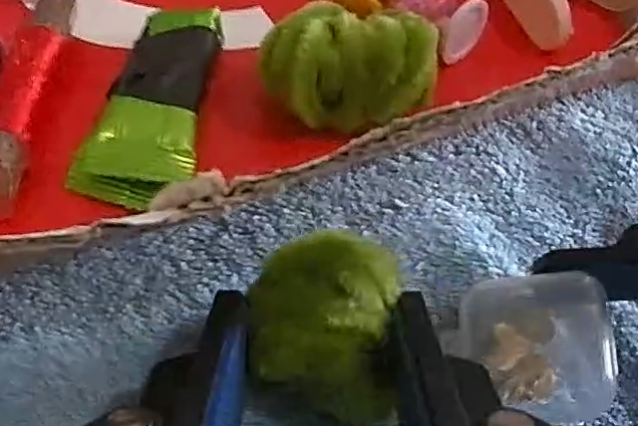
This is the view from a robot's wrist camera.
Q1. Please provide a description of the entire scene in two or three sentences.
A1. In the foreground, two dark gripper jaws are positioned on either side of a fuzzy green object over a fluffy blue-grey cloth, with a translucent container to the right. Behind them is a red surface bordered by a rough cardboard edge, on which rest a shiny green and black packet, another fuzzy green object and a shiny red item at the left. Several pink and beige items are partly visible along the top of the view.

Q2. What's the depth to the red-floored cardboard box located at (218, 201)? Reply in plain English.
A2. Approximately 3.9 inches.

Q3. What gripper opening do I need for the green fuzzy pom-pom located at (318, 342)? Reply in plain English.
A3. About 1.0 inches.

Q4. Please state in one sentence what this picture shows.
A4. The picture shows a gripper with dark jaws around a fuzzy green object above a blue-grey cloth, beside a red surface with a cardboard edge that holds assorted small items.

